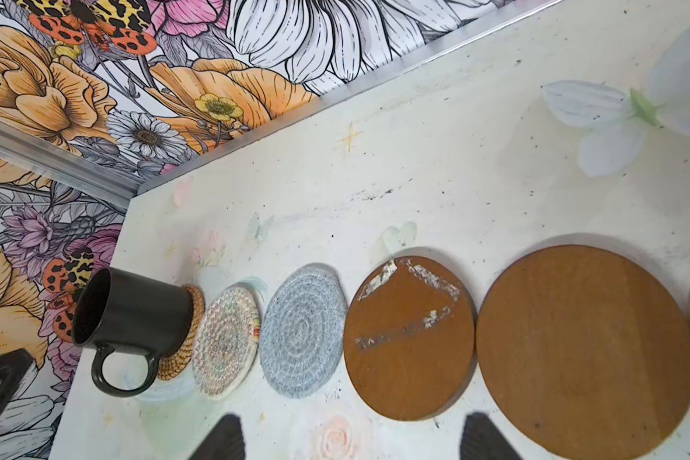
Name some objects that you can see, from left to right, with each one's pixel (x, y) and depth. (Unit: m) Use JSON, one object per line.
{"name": "black mug", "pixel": [118, 309], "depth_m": 0.408}
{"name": "beige woven coaster", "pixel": [170, 367], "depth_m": 0.465}
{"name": "gray woven coaster", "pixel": [300, 347], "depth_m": 0.350}
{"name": "round wooden board", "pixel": [409, 328], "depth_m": 0.287}

